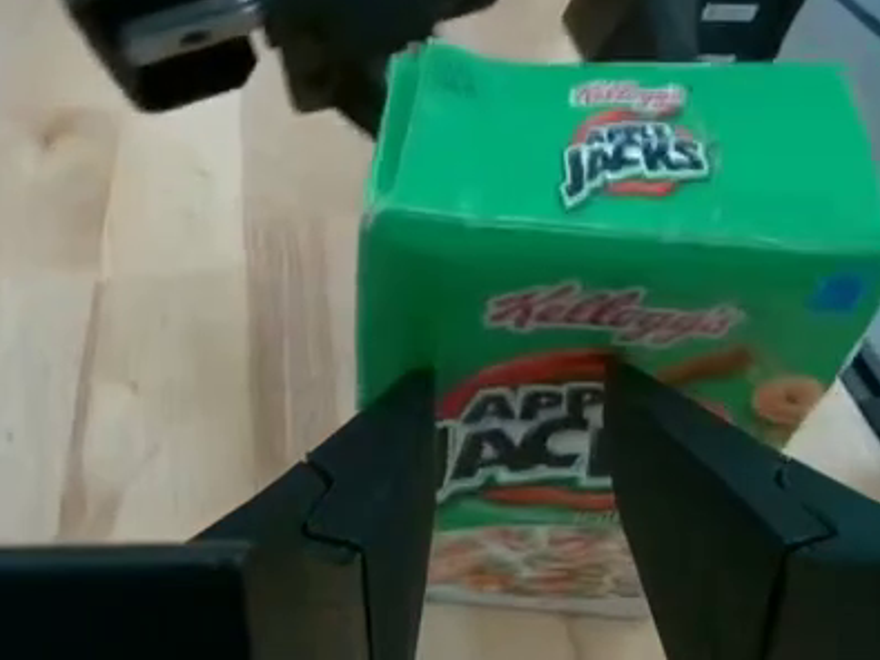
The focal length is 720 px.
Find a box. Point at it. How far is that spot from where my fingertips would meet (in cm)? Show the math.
Where the fingertips would meet: at (516, 392), depth ≈ 11.0 cm
Box: at (624, 210), depth ≈ 9.1 cm
Ahead = object depth - fingertip depth = 9.1 - 11.0 = -1.9 cm
Right of the fingertips ≈ 1.2 cm
Down from the fingertips ≈ -2.6 cm
Total distance = sqrt(ahead^2 + right^2 + down^2) = sqrt((-1.9)^2 + 1.2^2 + (-2.6)^2) = 3.4 cm
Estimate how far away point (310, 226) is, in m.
0.26
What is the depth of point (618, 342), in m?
0.10
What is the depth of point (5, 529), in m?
0.17
